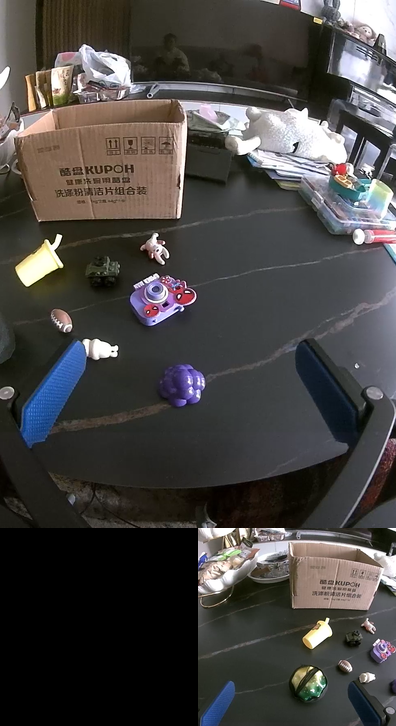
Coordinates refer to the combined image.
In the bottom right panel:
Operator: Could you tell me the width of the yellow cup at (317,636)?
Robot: 35 millimetres
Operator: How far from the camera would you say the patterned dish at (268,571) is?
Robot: 434 millimetres
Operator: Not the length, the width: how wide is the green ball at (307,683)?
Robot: 57 millimetres
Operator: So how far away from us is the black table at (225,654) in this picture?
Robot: 285 millimetres
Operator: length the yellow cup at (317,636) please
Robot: 65 millimetres
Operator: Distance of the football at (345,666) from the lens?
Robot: 240 millimetres
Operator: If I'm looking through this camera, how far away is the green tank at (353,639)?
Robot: 273 millimetres
